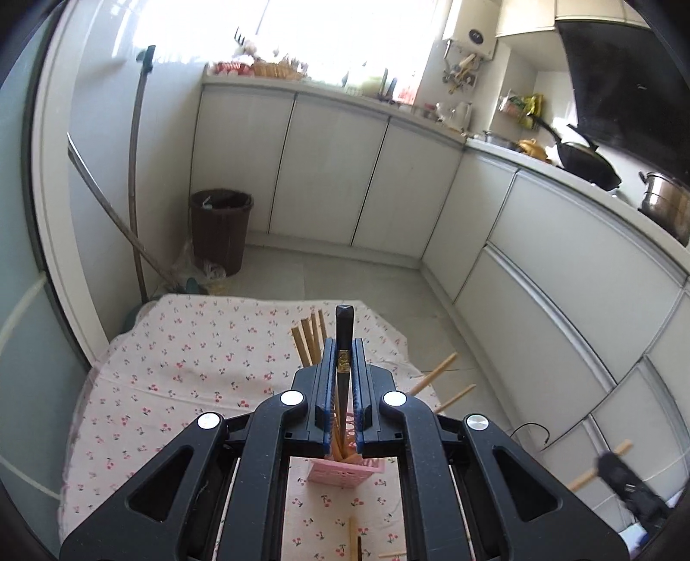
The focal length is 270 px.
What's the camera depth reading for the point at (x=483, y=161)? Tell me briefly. Close to 0.952 m.
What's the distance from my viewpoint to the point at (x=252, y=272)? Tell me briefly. It's about 1.084 m away.
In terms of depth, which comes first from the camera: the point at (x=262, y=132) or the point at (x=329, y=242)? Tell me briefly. Should be the point at (x=262, y=132).
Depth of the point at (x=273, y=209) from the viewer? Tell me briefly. It's roughly 1.130 m from the lens.
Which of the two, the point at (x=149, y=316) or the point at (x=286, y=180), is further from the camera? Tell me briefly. The point at (x=286, y=180) is the farther one.
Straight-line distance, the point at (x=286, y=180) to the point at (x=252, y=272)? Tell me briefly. Approximately 0.416 m.
